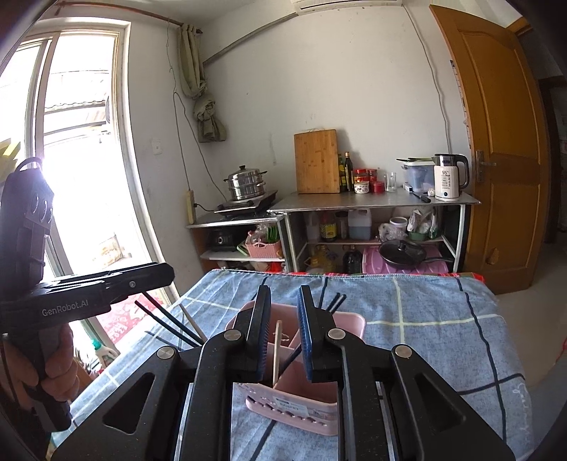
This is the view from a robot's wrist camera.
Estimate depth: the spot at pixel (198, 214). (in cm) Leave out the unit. 154.0
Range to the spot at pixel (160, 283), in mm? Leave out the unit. 145
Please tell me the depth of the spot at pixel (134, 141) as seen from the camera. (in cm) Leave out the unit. 101.8
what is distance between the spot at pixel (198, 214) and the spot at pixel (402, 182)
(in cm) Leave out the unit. 147.7
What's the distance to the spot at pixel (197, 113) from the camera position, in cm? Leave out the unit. 140.7
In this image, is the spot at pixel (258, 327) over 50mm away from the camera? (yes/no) yes
